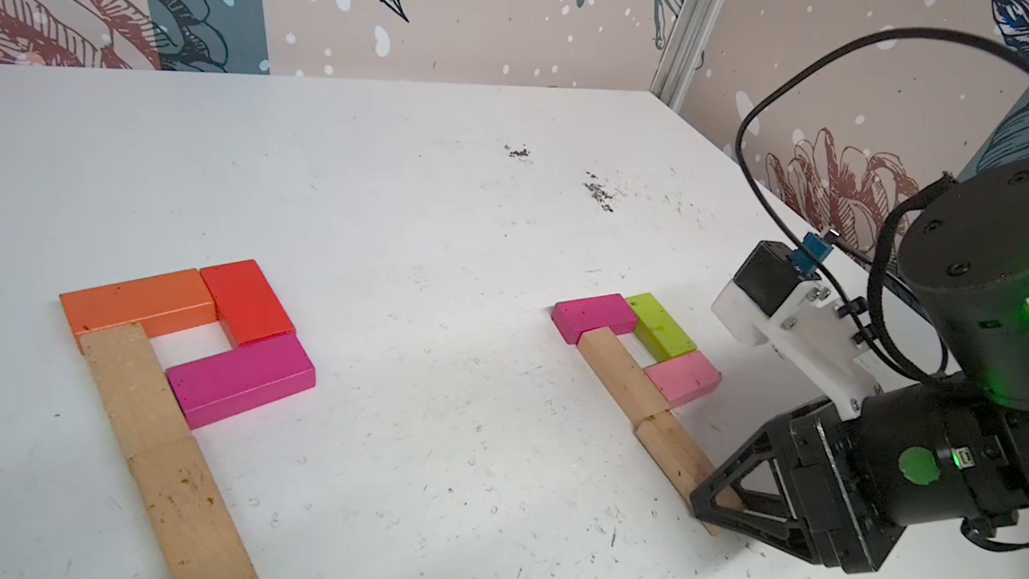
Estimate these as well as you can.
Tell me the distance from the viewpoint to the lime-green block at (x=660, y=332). 41.1 centimeters
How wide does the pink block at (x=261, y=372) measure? 3.1 centimeters
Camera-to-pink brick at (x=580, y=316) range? 39.0 centimeters
